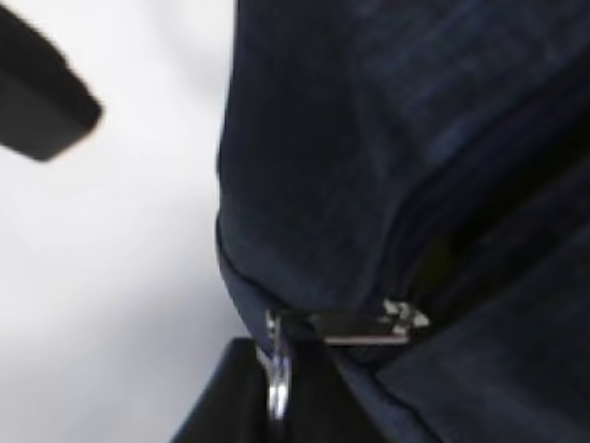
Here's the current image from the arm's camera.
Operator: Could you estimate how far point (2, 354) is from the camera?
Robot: 10.4 in
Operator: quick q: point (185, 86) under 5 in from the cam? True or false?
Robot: false
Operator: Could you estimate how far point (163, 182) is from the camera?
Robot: 11.3 in
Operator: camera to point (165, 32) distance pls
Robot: 12.1 in
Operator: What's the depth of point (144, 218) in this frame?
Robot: 11.1 in
